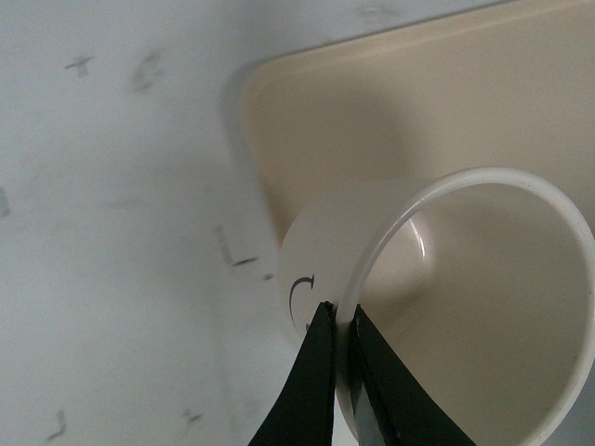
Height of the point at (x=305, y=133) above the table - 0 mm.
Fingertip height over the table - 156 mm.
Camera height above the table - 258 mm.
